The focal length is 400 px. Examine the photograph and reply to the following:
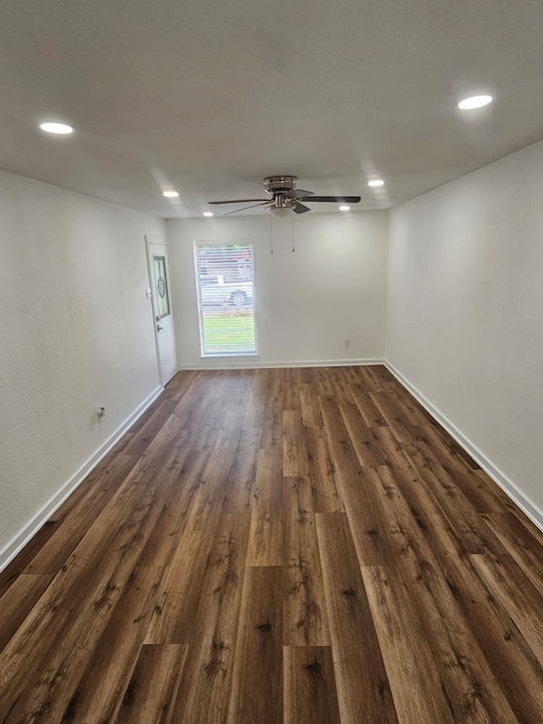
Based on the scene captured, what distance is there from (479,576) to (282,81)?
8.41ft

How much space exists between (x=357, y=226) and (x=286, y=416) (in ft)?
10.5

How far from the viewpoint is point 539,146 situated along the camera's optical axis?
2.37 m

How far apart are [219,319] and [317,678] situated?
517 centimetres

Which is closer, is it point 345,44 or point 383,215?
point 345,44

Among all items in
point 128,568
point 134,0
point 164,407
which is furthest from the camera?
point 164,407

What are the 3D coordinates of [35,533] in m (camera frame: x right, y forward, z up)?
(-1.59, 2.72, -1.16)

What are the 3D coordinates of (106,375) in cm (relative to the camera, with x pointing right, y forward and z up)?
(-160, 386, -13)

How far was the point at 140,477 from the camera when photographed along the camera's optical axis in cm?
338

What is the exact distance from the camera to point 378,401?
4.84 metres

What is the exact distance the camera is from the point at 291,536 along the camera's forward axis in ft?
8.52

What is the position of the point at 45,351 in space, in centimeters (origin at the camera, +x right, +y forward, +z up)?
(-164, 289, 8)

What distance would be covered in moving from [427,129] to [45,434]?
3089 mm

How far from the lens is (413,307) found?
495 centimetres

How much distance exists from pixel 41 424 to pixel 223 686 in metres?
2.04

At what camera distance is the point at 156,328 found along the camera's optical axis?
5.37m

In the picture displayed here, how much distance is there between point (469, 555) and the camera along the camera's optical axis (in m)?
2.37

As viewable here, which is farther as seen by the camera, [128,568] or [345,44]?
[128,568]

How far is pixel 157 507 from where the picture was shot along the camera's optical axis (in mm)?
2965

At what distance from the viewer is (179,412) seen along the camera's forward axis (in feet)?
15.6

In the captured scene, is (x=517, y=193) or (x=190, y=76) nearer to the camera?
(x=190, y=76)

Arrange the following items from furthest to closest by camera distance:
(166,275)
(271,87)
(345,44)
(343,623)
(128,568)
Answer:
1. (166,275)
2. (128,568)
3. (343,623)
4. (271,87)
5. (345,44)

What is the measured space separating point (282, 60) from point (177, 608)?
96.2 inches
